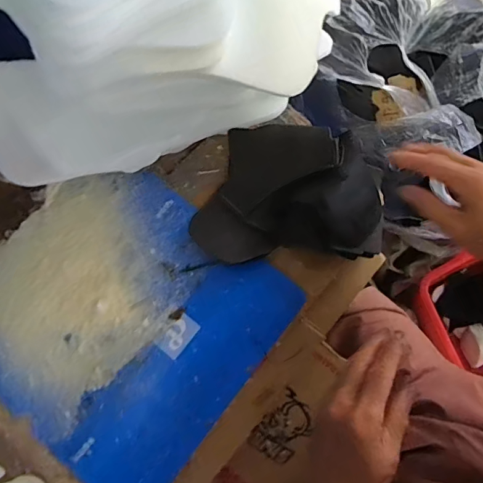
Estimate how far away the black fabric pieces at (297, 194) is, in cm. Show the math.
Edges: (190, 219), (382, 219)
Physical size ≈ 22.3 cm
Size in the image = 382 - 190 = 192 px
Focal length ≈ 440 px
Distance from the camera = focal length · physical size / size in the image = 440 · 22.3 / 192 = 51.1 cm
